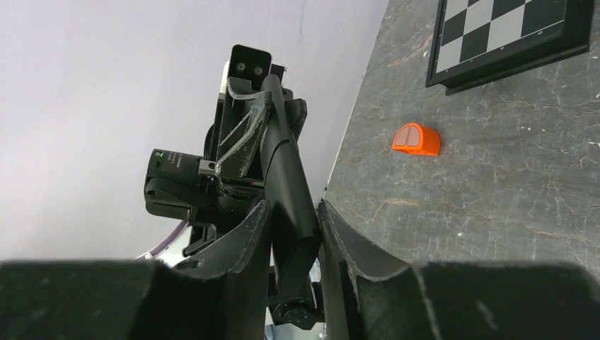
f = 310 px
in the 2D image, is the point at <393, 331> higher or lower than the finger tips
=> In the 2D image, the point at <393, 331> appears lower than the finger tips.
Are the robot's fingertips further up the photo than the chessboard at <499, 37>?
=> No.
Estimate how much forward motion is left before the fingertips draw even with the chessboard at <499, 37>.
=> 0.223 meters more.
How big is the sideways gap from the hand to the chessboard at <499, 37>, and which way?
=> I'd say 0.208 meters to the right.
